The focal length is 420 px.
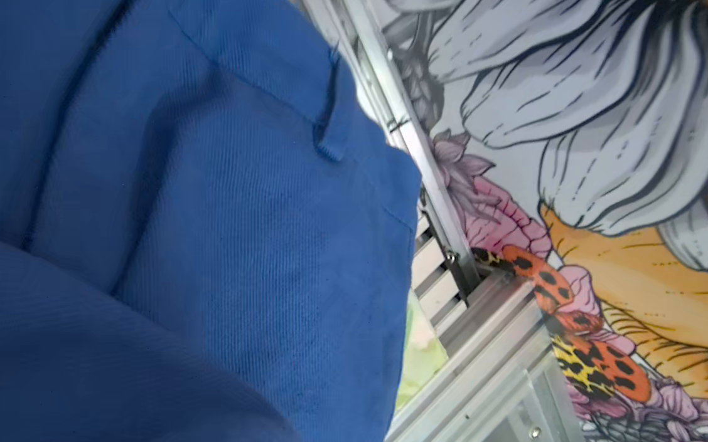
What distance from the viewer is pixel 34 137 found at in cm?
11.6

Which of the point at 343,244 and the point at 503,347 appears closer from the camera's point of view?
the point at 343,244

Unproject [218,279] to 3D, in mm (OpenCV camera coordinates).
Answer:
(-45, 18, 131)

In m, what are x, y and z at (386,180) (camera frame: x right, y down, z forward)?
(0.013, -0.016, 0.204)

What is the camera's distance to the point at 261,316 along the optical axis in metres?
0.14

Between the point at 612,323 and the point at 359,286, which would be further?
the point at 612,323

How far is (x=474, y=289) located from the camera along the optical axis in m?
0.35

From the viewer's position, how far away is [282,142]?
0.504 feet

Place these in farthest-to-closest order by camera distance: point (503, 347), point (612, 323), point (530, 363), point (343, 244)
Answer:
point (530, 363) → point (503, 347) → point (612, 323) → point (343, 244)

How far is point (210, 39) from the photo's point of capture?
153mm

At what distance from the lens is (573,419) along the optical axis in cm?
42.0

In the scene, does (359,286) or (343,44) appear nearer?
(359,286)

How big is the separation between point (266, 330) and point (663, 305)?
0.23 meters

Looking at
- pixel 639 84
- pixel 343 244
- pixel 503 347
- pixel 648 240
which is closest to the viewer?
pixel 343 244

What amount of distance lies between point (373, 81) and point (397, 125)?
0.03m

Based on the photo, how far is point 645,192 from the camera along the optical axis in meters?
0.23

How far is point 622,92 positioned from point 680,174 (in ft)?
0.14

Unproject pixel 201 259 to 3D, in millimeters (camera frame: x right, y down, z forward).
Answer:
(-49, 12, 129)

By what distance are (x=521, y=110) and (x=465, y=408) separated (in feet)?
0.68

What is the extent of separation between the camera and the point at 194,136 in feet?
0.43

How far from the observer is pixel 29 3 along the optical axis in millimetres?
119

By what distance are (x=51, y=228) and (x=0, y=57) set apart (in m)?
0.05

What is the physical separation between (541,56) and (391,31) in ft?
0.31
